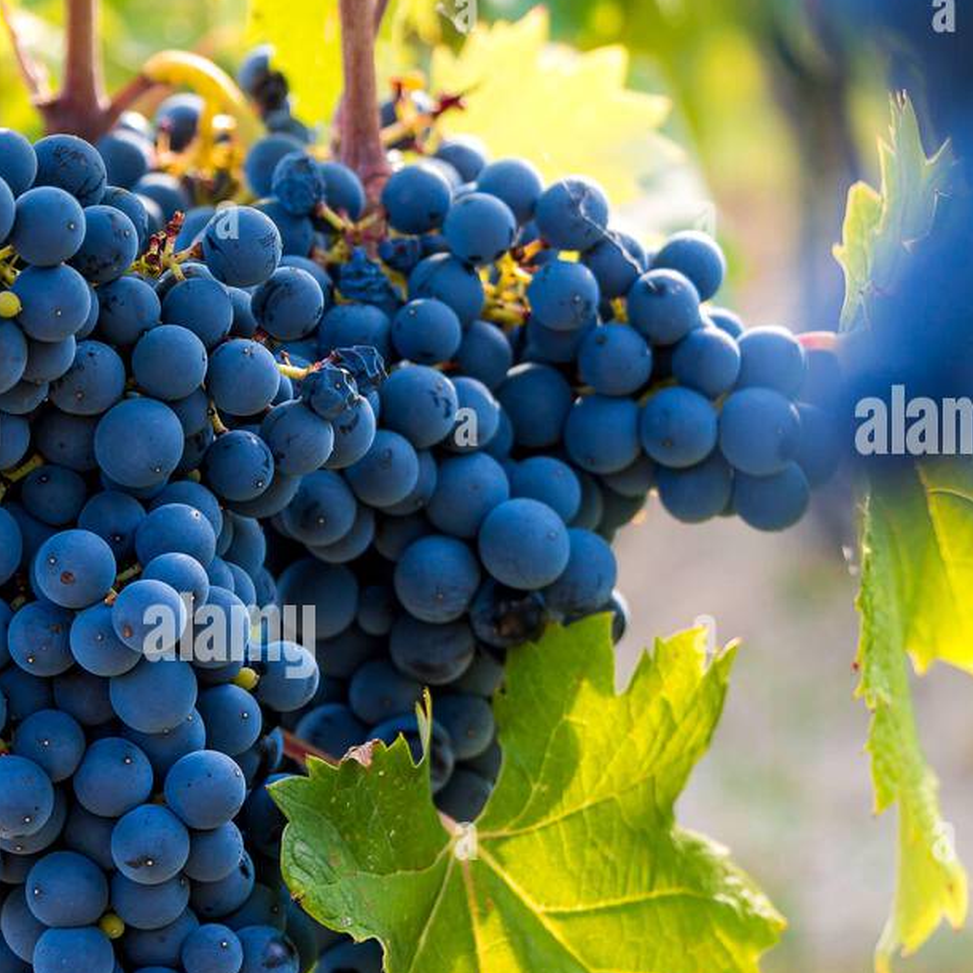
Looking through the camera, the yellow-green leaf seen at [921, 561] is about 0.49 meters away.
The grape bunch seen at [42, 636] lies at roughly 0.41 meters from the camera.
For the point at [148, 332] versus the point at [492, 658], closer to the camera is the point at [148, 332].
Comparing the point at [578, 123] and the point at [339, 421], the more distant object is the point at [578, 123].
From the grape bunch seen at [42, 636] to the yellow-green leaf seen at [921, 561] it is 0.17 meters.
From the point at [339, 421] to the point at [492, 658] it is 0.08 meters.
